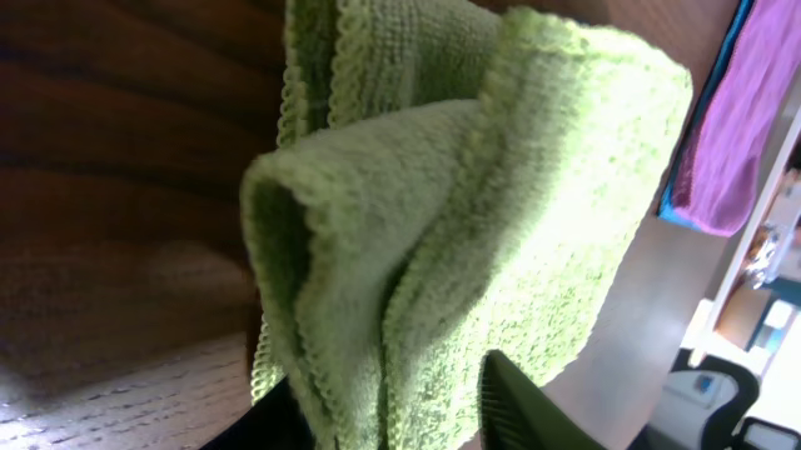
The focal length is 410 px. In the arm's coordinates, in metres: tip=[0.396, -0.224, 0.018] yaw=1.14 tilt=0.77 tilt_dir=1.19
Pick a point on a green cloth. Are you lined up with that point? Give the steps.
Green cloth: at (443, 214)
Where the gripper would land if lowered vertically: (399, 369)
Error right in the picture ≈ 0.012 m
Error up in the picture ≈ 0.036 m
Picture right, in the arm's axes = (cos(yaw), sin(yaw)) = (cos(1.14), sin(1.14)) = (0.418, 0.909)
Picture up, in the arm's axes = (-sin(yaw), cos(yaw)) = (-0.909, 0.418)
Move = error right * picture right + error up * picture up = 0.012 * (0.418, 0.909) + 0.036 * (-0.909, 0.418) = (-0.028, 0.026) m
Goal = tip + move = (0.396, -0.224) + (-0.028, 0.026) = (0.368, -0.198) m
Distance to move = sqrt((-0.028)^2 + 0.026^2) = 0.038 m
Lined up (within 0.02 m)? 0.038 >= 0.02, so no
